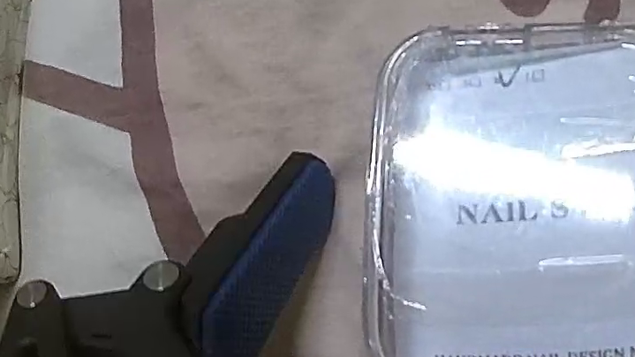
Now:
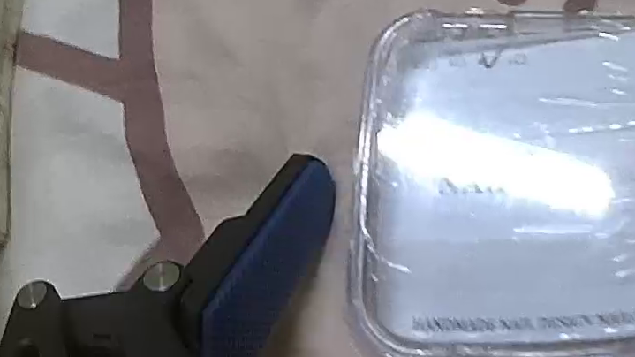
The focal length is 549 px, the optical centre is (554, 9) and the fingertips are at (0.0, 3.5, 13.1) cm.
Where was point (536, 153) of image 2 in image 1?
[560, 177]
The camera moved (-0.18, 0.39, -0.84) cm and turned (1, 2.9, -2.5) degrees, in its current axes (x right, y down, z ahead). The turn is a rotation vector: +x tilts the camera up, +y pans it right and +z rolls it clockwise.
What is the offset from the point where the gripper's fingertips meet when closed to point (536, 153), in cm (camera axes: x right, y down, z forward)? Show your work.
In image 1: (560, 177)
Lens distortion: small
With the camera's turn undone = (560, 177) rotated by (-1, -2.9, 2.5) degrees = (525, 187)
Shift in y = 187 - 153 = 34 px
Pixels from centre = 187 - 9 = 178 px
Depth = (focal length * move down - pixels from centre * move ahead) / shift = (549 * 0.39 - 178 * (-0.84)) / 34 = (214.11 - (-149.52)) / 34 = 363.63 / 34 = 10.7 cm
Right of the camera = (x - centre x) * depth / focal length = (536 - 554) * 10.7 / 549 = -0.4 cm
Down from the camera = (y - centre y) * depth / focal length = (153 - 9) * 10.7 / 549 = 2.8 cm
Offset = (right, down, depth) - fingertips = (-0.4, 2.8, 10.7) - (0.0, 3.5, 13.1) = (-0.4, -0.7, -2.4) cm
Is that point where the fingertips would close? maybe
